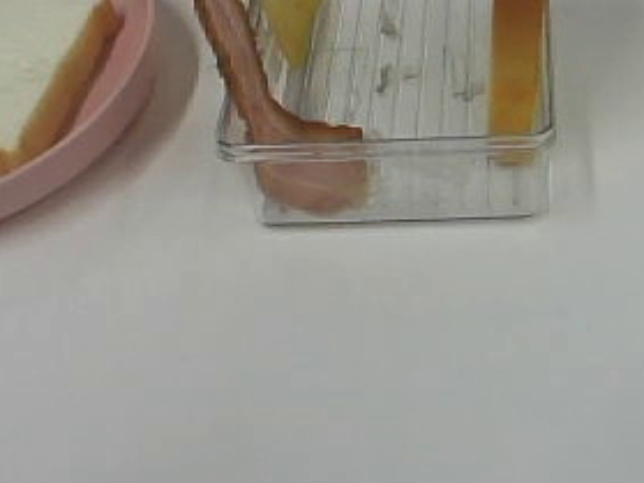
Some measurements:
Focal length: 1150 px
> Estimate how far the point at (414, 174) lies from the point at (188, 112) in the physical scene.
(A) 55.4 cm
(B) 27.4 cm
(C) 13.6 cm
(C) 13.6 cm
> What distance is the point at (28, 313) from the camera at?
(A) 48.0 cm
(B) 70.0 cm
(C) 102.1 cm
(A) 48.0 cm
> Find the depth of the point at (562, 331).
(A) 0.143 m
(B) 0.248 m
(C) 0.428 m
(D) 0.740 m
(C) 0.428 m
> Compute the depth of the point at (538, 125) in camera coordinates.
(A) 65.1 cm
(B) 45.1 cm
(B) 45.1 cm
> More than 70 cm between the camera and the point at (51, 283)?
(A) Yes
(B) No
(B) No
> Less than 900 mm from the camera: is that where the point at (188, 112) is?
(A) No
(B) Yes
(B) Yes
